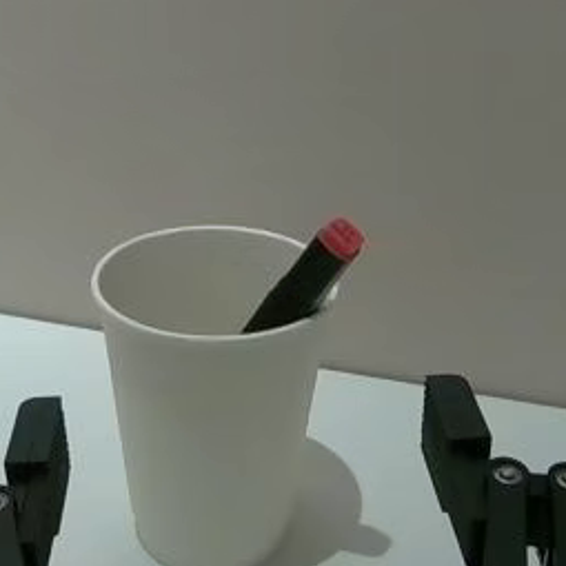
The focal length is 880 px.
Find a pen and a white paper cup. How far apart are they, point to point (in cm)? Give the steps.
Pen: at (334, 247), depth ≈ 26.6 cm
White paper cup: at (211, 400), depth ≈ 27.5 cm
Gap across the image ≈ 6.2 cm
Depth gap = 27.5 - 26.6 = 0.9 cm
Total distance = sqrt(gap across the image^2 + depth gap^2) = sqrt(6.2^2 + 0.9^2) = 6.3 cm
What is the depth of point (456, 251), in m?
0.405
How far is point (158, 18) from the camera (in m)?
0.408
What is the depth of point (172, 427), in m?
0.280
